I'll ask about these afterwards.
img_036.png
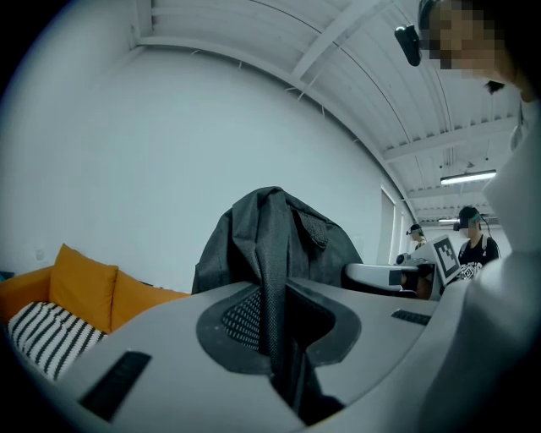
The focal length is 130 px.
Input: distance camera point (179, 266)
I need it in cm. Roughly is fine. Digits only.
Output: 65
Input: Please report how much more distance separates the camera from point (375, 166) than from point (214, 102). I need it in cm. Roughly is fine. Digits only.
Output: 102
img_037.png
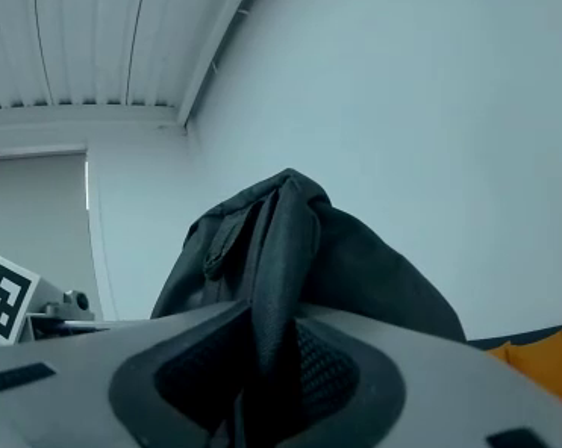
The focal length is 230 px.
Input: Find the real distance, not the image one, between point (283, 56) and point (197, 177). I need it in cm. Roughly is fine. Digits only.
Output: 132
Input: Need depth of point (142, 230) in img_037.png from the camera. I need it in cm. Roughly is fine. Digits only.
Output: 164
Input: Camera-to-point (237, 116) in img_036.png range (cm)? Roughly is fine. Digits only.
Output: 84
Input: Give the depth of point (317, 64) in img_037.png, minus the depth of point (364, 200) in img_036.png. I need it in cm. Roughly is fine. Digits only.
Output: -64
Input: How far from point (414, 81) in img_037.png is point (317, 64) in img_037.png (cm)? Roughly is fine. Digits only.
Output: 46
